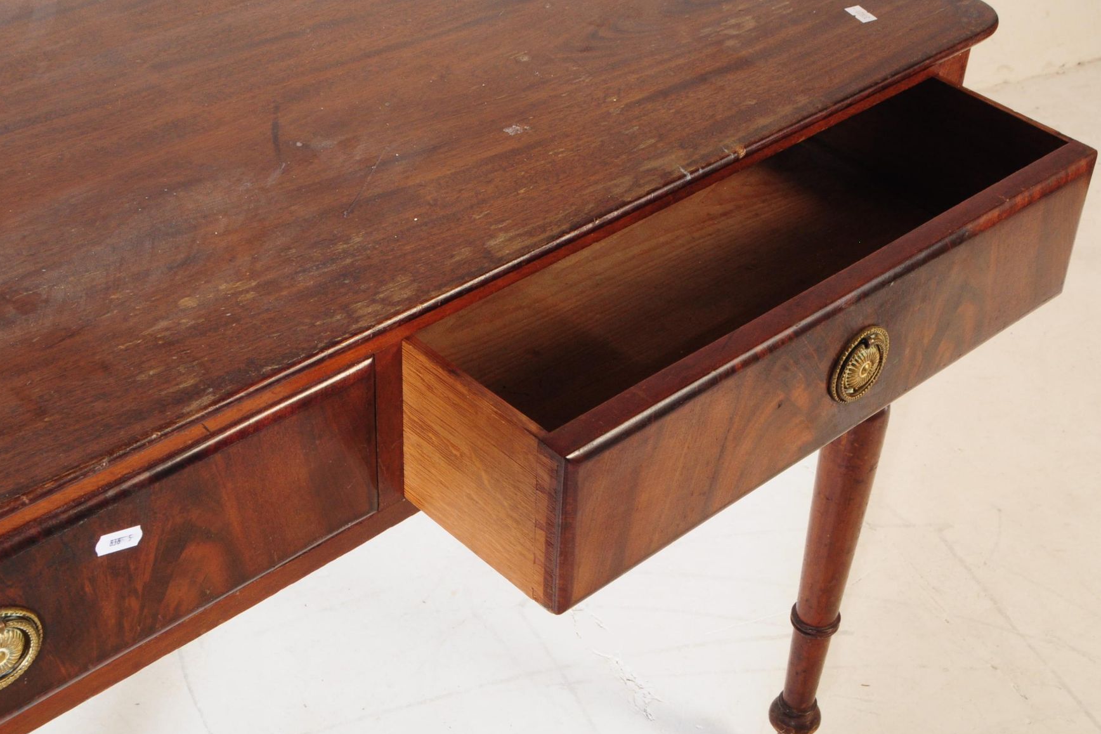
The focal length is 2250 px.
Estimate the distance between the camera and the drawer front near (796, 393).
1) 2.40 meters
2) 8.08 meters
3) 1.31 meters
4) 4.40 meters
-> 3)
